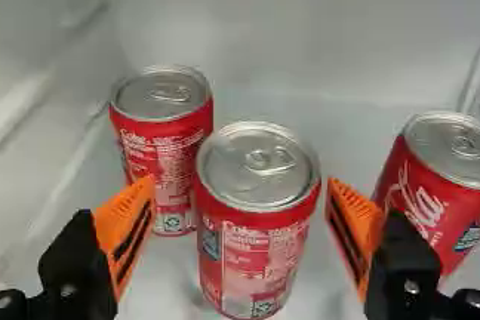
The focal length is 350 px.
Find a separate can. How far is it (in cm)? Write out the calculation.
Location: (258, 172)
Endpoints: (201, 216), (307, 226)
Size in pixels = sqrt((307 - 201)**2 + (226 - 216)**2) = 106 px
Real size ~ 4.6 cm
Depth = focal length * real size / size in pixels = 350 * 4.6 / 106 = 15.2 cm
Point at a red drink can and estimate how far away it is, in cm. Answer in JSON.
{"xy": [452, 172], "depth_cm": 15.8}
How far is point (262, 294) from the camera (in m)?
0.18
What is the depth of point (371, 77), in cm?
37.5
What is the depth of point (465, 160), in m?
0.16
